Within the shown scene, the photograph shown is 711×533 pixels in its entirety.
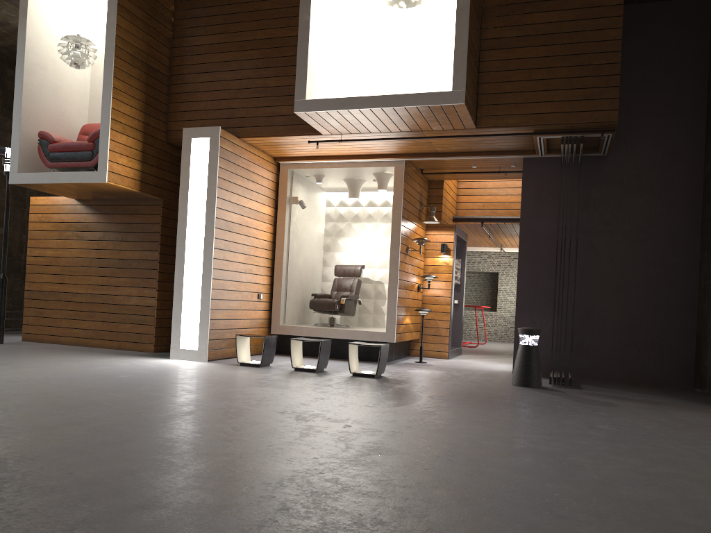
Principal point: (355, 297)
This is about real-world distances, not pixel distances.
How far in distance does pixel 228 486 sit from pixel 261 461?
467mm

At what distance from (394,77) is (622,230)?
3749 millimetres

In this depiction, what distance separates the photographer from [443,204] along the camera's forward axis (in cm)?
1070

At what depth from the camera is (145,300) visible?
8.91 m

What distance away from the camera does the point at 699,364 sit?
763cm

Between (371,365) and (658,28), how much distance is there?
5.93 m

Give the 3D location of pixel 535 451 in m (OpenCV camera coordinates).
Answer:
(1.11, 0.95, 3.80)

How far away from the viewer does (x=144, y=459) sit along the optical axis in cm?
314

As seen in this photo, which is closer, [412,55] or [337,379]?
[337,379]

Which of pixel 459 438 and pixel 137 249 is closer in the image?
pixel 459 438

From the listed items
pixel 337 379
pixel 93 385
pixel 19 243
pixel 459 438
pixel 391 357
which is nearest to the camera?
pixel 459 438

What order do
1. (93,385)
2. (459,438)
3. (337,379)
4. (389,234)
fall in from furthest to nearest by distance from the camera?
(389,234) > (337,379) > (93,385) > (459,438)

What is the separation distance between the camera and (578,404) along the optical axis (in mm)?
5904

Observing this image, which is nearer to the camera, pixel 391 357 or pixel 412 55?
pixel 412 55

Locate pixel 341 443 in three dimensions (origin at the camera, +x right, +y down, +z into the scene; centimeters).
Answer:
(-9, 89, 374)

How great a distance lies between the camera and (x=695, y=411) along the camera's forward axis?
5857 millimetres

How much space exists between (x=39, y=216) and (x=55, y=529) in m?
8.62

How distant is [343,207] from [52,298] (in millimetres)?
5021

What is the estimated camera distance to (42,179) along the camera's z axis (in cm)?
810

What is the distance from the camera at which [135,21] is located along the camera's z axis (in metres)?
8.14

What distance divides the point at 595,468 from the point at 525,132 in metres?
5.08

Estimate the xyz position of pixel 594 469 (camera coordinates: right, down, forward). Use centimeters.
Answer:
(133, 96, 343)

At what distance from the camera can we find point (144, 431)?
378 cm
